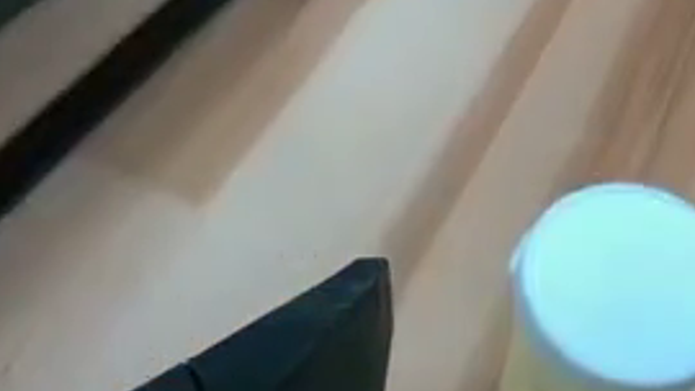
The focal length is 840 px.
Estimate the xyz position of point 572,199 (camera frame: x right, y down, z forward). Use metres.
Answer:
(0.025, 0.001, 0.092)

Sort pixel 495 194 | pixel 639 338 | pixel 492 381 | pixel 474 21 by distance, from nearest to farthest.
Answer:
pixel 639 338 < pixel 492 381 < pixel 495 194 < pixel 474 21

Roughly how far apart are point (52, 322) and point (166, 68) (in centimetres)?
5.9

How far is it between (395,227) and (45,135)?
0.072 metres

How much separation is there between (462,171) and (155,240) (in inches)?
2.35

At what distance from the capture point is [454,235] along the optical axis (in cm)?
16.3

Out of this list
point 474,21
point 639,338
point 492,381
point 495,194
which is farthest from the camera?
point 474,21

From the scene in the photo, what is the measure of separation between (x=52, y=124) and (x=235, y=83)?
0.118ft

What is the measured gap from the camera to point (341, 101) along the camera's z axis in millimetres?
182

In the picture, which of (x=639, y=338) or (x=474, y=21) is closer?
(x=639, y=338)

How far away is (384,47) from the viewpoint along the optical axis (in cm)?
19.1

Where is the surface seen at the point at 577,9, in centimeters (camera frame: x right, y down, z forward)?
(5.6, -4.6, 19.7)

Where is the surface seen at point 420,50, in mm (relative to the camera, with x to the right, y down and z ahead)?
(17, -33, 191)

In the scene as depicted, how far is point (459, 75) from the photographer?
18.6 cm

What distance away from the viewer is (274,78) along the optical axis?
18.6 centimetres

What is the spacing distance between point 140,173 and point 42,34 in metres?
0.045

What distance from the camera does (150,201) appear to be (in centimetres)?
17.0

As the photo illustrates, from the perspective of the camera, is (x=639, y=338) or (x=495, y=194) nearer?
(x=639, y=338)

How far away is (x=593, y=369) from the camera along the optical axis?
83 millimetres

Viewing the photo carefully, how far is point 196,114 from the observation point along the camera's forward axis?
181 millimetres

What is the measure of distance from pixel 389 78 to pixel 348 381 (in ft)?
0.346

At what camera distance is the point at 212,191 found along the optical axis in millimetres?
171
